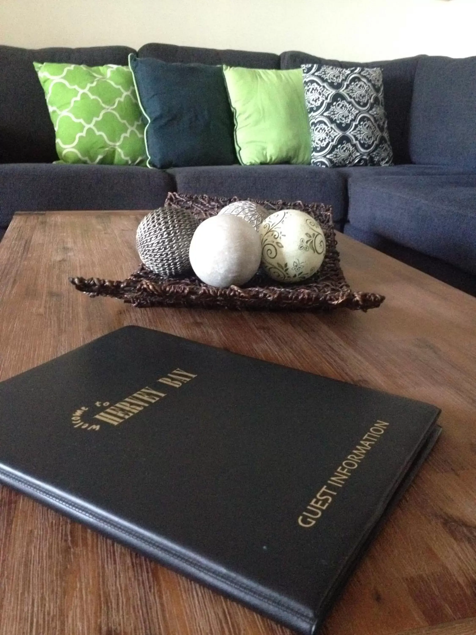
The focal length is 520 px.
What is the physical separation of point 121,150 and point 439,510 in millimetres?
2088

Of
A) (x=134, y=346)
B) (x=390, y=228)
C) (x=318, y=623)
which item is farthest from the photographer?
(x=390, y=228)

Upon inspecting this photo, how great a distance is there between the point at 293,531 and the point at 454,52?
11.4 feet

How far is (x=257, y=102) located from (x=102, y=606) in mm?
2312

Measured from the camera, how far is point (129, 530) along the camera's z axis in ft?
1.02

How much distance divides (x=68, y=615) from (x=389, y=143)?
101 inches

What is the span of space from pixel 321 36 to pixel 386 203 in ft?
5.25

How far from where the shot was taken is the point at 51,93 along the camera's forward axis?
2154 millimetres

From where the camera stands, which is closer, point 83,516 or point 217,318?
point 83,516

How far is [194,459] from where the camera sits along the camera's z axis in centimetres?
37

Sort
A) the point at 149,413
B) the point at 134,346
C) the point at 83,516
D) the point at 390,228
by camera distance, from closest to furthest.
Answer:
the point at 83,516 → the point at 149,413 → the point at 134,346 → the point at 390,228

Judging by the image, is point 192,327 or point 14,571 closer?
point 14,571

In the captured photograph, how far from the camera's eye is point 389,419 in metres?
0.43

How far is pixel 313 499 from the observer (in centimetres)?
33

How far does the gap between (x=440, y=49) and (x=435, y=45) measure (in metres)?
0.04

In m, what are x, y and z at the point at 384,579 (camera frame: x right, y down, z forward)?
(0.09, 0.15, 0.30)

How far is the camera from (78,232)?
1.16 metres

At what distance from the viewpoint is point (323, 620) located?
269 mm

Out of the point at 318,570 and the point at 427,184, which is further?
the point at 427,184

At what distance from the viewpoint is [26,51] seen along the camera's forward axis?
227 cm

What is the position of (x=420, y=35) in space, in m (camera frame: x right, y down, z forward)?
(1.05, -1.62, 2.97)

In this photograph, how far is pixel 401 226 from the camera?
5.38ft

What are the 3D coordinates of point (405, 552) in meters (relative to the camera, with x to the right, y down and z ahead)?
(0.10, 0.15, 0.32)
